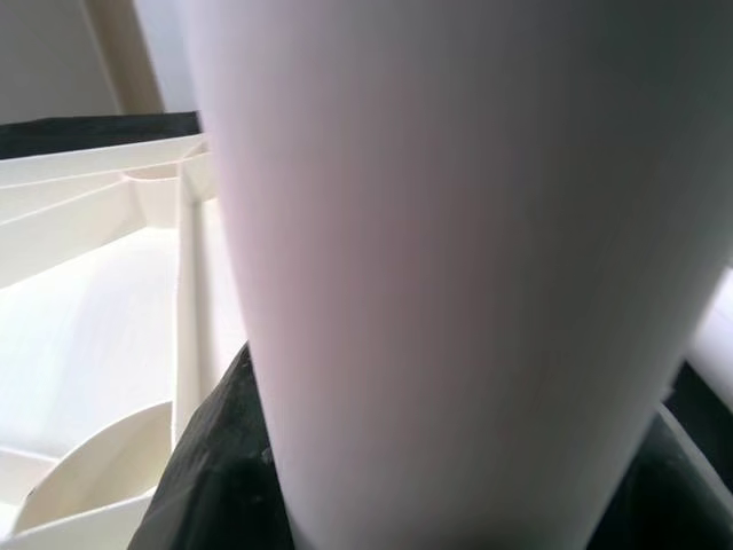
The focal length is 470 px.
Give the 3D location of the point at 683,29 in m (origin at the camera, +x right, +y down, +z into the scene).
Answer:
(0.026, -0.020, 0.037)

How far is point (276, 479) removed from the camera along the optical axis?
0.061m

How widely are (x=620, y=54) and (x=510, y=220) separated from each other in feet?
0.053

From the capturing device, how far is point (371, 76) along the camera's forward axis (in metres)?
0.041

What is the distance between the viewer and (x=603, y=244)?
0.044 meters

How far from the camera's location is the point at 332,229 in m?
0.048

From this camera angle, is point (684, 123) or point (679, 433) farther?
point (679, 433)

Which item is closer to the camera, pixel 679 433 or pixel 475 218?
pixel 475 218

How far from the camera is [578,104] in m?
0.039

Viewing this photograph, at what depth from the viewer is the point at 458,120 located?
0.041 meters

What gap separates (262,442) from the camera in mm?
62

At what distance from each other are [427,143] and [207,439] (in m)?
0.047

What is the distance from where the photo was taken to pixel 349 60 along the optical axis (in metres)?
0.041

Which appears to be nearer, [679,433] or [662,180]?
[662,180]

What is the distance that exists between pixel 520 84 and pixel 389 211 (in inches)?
0.63

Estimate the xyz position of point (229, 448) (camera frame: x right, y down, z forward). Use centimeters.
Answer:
(-1.8, 2.3, 6.0)

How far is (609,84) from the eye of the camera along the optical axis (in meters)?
0.039

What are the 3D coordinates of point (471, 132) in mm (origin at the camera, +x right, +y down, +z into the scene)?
(9, -12, 41)

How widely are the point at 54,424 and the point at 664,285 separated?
199 mm

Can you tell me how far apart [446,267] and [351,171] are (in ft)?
0.044

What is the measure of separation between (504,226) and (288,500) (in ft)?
0.152
